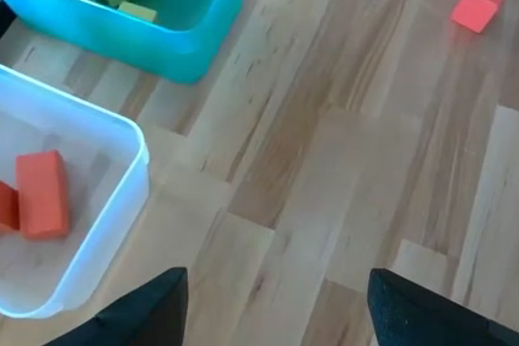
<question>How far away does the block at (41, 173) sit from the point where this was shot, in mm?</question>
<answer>273 mm</answer>
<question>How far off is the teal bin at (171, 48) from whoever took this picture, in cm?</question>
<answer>28 cm</answer>
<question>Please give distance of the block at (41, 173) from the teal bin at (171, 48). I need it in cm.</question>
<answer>13 cm</answer>
